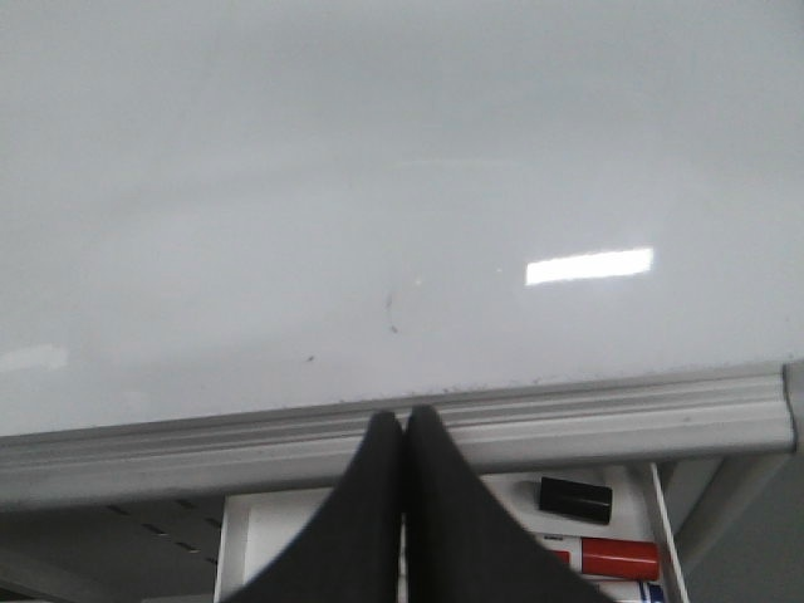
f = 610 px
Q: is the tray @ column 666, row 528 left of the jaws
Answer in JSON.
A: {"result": false}
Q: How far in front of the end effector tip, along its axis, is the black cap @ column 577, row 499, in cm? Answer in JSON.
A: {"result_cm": 13.2}
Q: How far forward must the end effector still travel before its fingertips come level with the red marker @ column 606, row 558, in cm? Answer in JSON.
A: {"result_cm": 11.1}
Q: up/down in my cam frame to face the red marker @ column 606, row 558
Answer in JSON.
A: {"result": "down"}
